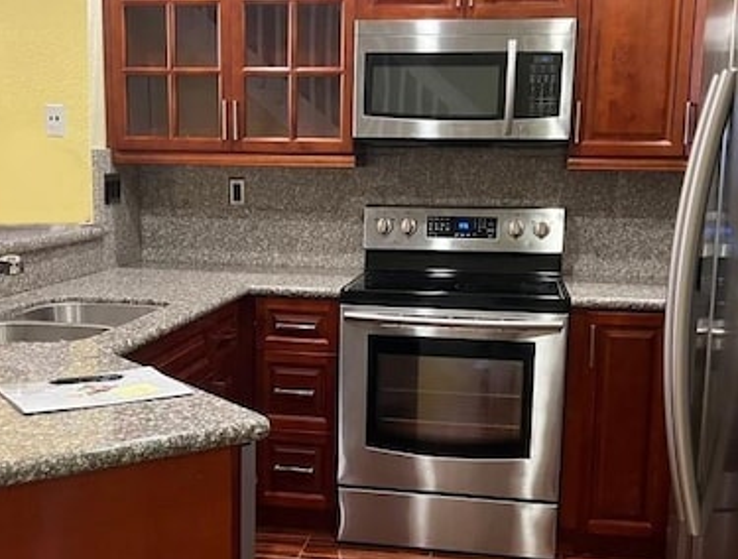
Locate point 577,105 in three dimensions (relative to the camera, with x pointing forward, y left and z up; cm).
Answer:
(342, -71, 59)

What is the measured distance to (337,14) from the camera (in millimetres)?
3552

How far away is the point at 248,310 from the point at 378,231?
65cm

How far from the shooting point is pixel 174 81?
12.0 feet

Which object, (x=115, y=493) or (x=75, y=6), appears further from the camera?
(x=75, y=6)

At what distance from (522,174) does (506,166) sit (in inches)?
2.6

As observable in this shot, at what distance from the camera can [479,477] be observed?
11.0 ft

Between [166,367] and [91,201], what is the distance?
3.96 ft

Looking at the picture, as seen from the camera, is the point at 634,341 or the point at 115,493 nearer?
the point at 115,493

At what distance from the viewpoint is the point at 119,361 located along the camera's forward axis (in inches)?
82.2

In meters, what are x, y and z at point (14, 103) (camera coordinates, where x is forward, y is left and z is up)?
(3.60, 1.28, 0.64)

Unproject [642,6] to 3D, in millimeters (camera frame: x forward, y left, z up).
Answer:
(3345, -903, 900)

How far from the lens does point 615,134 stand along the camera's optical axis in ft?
11.2

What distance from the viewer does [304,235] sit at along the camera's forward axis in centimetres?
401

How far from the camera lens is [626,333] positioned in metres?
3.27

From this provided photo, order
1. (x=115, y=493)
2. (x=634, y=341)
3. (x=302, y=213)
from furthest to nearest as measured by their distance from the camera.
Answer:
(x=302, y=213) → (x=634, y=341) → (x=115, y=493)

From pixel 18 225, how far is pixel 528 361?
1877 mm

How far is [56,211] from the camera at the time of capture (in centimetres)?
366

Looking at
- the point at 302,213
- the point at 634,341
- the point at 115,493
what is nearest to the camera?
the point at 115,493

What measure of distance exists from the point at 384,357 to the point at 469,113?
882mm

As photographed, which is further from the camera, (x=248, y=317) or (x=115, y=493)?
(x=248, y=317)

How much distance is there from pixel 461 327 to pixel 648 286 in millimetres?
802

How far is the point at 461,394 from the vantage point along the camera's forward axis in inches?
131
